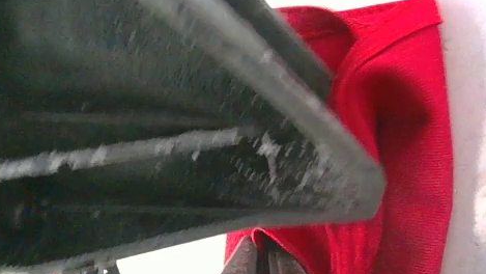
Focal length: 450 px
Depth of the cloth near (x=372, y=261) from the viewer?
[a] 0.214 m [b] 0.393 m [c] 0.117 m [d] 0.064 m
c
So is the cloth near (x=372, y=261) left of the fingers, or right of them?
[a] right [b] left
a
